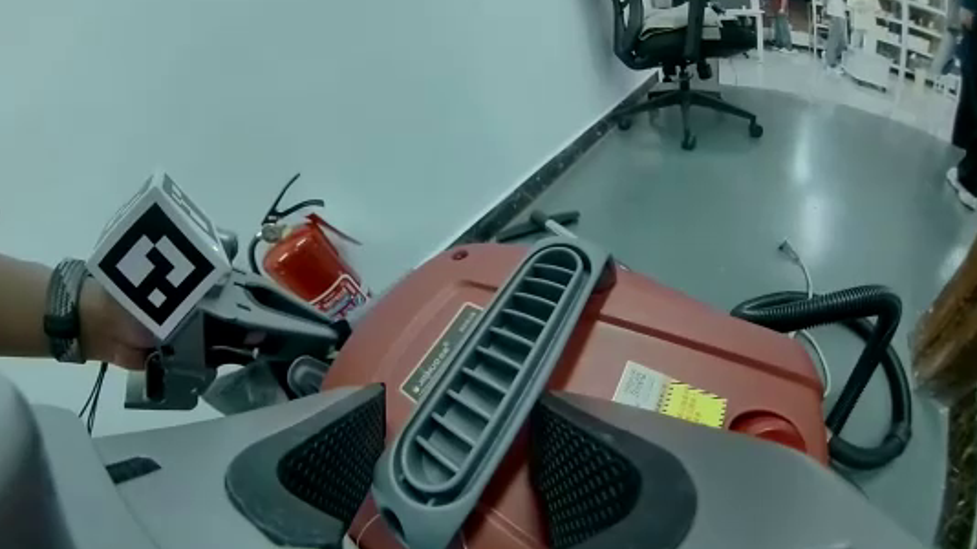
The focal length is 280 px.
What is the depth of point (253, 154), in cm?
44.1
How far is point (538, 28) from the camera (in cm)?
76.9
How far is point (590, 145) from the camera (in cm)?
113.6
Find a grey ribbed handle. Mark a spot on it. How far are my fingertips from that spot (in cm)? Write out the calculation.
Where the fingertips would meet: at (438, 383), depth ≈ 10.7 cm
Grey ribbed handle: at (491, 343), depth ≈ 10.3 cm
Forward = object depth - fingertip depth = 10.3 - 10.7 = -0.4 cm
Right of the fingertips ≈ 2.1 cm
Down from the fingertips ≈ -1.9 cm
Distance = √(forward² + right² + down²) = √((-0.4)² + 2.1² + (-1.9)²) = 2.9 cm
